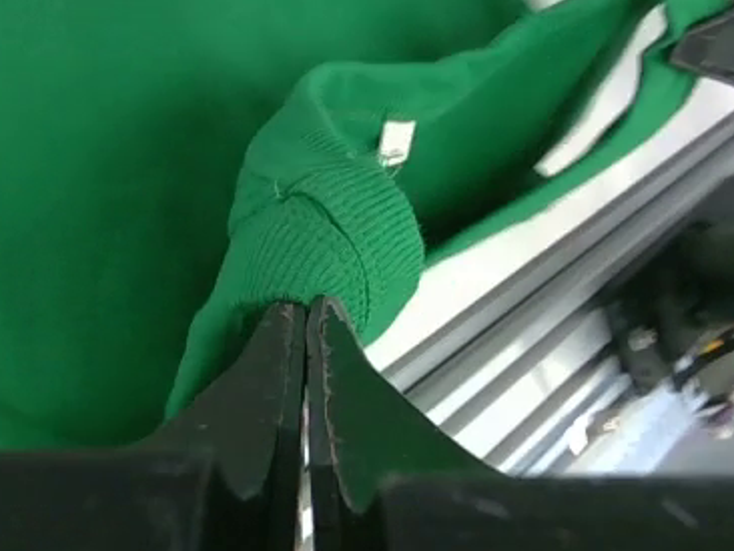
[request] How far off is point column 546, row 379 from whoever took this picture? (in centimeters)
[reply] 42.4 centimeters
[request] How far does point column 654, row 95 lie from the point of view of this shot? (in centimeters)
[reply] 29.2 centimeters
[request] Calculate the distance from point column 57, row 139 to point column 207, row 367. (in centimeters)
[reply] 11.0 centimeters
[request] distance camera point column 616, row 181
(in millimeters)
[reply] 477 millimeters
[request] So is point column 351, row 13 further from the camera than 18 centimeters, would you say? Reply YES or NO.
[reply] YES
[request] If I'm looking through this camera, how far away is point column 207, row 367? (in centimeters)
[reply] 15.3 centimeters
